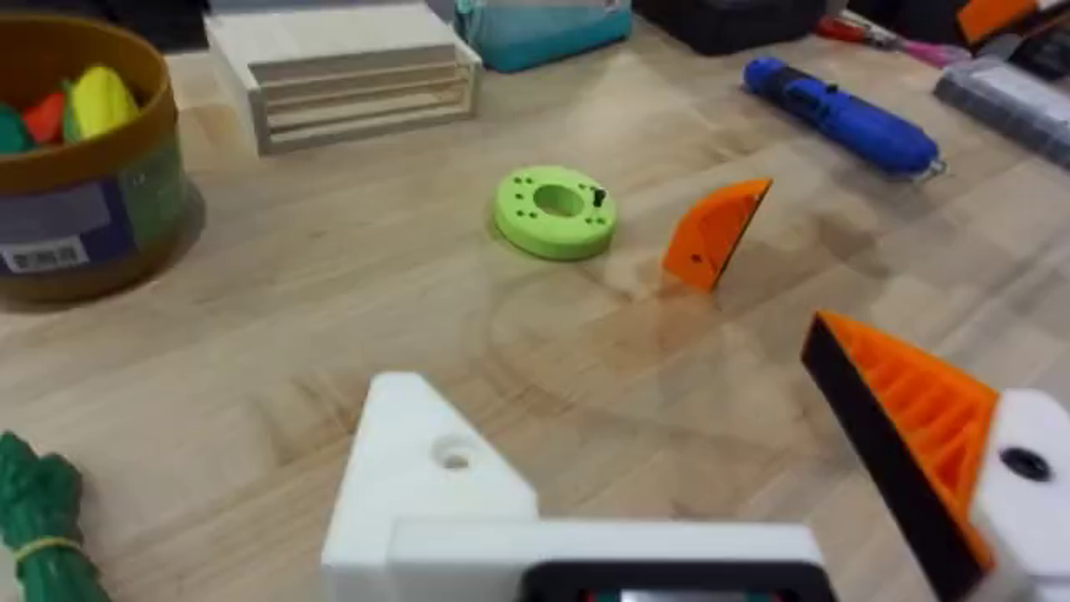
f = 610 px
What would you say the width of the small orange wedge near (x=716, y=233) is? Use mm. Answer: About 37 mm.
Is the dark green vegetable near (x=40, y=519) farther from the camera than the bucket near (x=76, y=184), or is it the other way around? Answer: The bucket.
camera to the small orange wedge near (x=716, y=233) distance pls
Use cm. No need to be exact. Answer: About 40 cm.
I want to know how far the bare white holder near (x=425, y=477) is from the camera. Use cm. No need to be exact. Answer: About 10 cm.
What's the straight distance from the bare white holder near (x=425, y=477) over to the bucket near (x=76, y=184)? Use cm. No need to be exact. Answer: About 27 cm.
